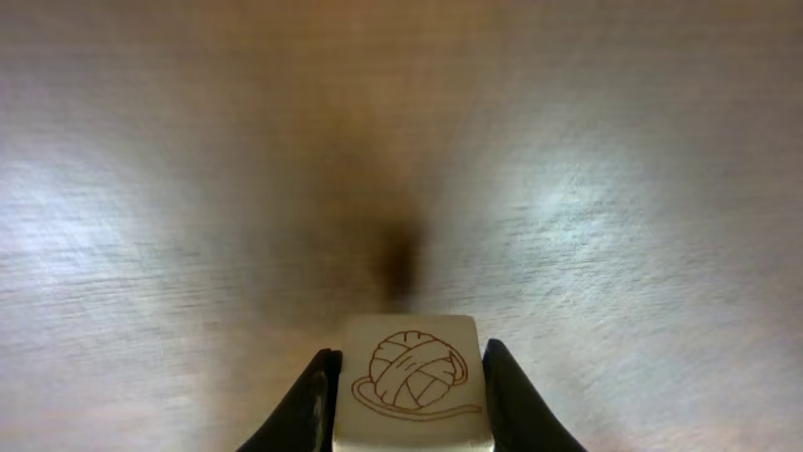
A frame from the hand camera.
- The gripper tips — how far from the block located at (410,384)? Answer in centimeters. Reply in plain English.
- Straight-line range from the fingertips to the block located at (410,384): 1.9 centimeters.
